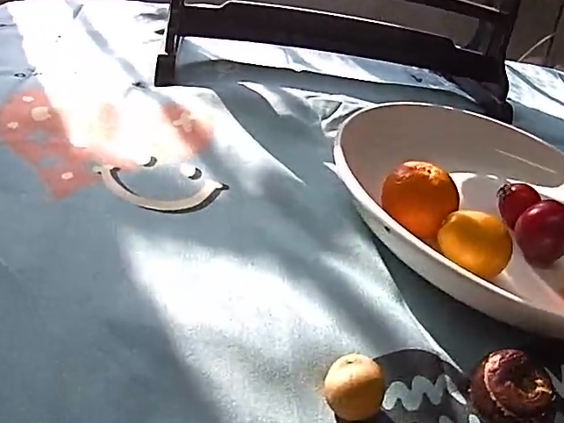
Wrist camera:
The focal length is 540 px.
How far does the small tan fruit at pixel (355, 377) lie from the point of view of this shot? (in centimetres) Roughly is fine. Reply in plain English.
Looking through the camera, the small tan fruit at pixel (355, 377) is about 21 centimetres away.
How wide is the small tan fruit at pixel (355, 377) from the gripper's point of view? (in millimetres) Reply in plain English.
A grasp on the small tan fruit at pixel (355, 377) requires a jaw opening of about 24 millimetres.
